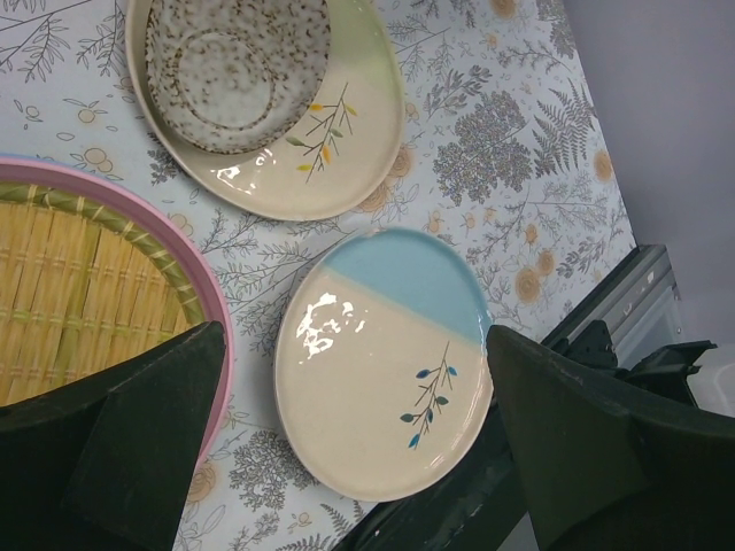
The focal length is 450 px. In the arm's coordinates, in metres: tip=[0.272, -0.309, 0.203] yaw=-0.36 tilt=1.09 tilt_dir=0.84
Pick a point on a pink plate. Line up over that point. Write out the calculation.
Pink plate: pixel (21, 169)
Where the gripper would land: (203, 327)
Error right in the image ≈ -0.101 m
Error up in the image ≈ 0.073 m
Image right, in the arm's axes = (cos(yaw), sin(yaw)) = (cos(-0.36), sin(-0.36)) = (0.936, -0.352)
Image up, in the arm's axes = (-sin(yaw), cos(yaw)) = (0.352, 0.936)
Move = error right · image right + error up · image up = -0.101 · (0.936, -0.352) + 0.073 · (0.352, 0.936) = (-0.069, 0.104) m
Target = tip + move = (0.272, -0.309) + (-0.069, 0.104) = (0.203, -0.205) m
Length of the move = √((-0.069)² + 0.104²) = 0.125 m
Lined up before the move (within 0.02 m)? 0.125 ≥ 0.02, so no
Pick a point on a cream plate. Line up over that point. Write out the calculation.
Cream plate: pixel (384, 385)
Where the gripper would land: (203, 327)
Error right in the image ≈ 0.130 m
Error up in the image ≈ -0.044 m
Image right, in the arm's axes = (cos(yaw), sin(yaw)) = (cos(-0.36), sin(-0.36)) = (0.936, -0.352)
Image up, in the arm's axes = (-sin(yaw), cos(yaw)) = (0.352, 0.936)
Move = error right · image right + error up · image up = 0.130 · (0.936, -0.352) + (-0.044) · (0.352, 0.936) = (0.106, -0.087) m
Target = tip + move = (0.272, -0.309) + (0.106, -0.087) = (0.378, -0.396) m
Length of the move = √(0.106² + (-0.087)²) = 0.137 m
Lined up before the move (within 0.02 m)? 0.137 ≥ 0.02, so no
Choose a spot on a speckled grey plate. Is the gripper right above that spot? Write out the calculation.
Speckled grey plate: pixel (236, 68)
Where the gripper would land: (203, 327)
Error right in the image ≈ 0.008 m
Error up in the image ≈ 0.174 m
Image right, in the arm's axes = (cos(yaw), sin(yaw)) = (cos(-0.36), sin(-0.36)) = (0.936, -0.352)
Image up, in the arm's axes = (-sin(yaw), cos(yaw)) = (0.352, 0.936)
Move = error right · image right + error up · image up = 0.008 · (0.936, -0.352) + 0.174 · (0.352, 0.936) = (0.069, 0.160) m
Target = tip + move = (0.272, -0.309) + (0.069, 0.160) = (0.341, -0.149) m
Length of the move = √(0.069² + 0.160²) = 0.174 m
Lined up (within 0.02 m)? 0.174 ≥ 0.02, so no
